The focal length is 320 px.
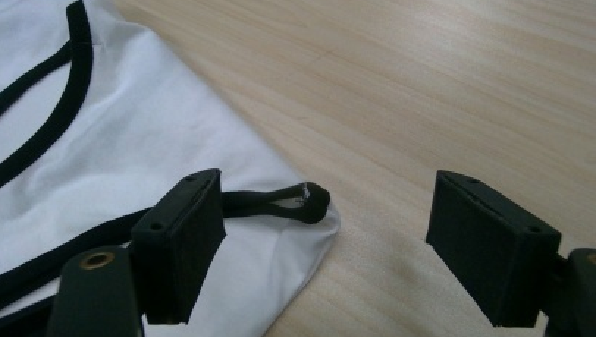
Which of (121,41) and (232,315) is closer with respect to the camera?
(232,315)

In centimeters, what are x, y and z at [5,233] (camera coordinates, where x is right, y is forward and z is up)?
(-14.0, 15.1, -3.1)

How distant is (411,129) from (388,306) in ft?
0.273

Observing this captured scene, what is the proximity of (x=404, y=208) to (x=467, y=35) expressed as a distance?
0.111m

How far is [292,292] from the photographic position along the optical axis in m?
0.131

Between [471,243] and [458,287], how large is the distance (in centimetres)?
6.0

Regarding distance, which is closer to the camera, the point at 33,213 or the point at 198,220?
the point at 198,220

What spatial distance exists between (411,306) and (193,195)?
0.098 meters

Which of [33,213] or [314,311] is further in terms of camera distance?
[33,213]

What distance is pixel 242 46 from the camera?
0.189 m

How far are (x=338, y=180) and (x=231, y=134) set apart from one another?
55 mm

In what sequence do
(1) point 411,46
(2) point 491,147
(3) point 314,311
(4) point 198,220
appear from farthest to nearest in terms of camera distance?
(1) point 411,46, (2) point 491,147, (3) point 314,311, (4) point 198,220

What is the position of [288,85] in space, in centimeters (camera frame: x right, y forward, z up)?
(-0.5, 17.5, 4.5)

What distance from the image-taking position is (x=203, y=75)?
0.183 m

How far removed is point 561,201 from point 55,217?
23.2 cm

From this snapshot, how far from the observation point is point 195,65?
0.186 metres

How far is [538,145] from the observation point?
0.149m

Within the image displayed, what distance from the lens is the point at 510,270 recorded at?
0.222 feet

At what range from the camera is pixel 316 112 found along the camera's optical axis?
0.167m

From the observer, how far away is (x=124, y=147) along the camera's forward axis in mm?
156

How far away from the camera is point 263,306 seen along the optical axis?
0.130 metres

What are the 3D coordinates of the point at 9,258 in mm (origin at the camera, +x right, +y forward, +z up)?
(-133, 146, -42)

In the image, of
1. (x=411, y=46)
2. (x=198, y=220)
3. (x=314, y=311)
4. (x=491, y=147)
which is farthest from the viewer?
(x=411, y=46)
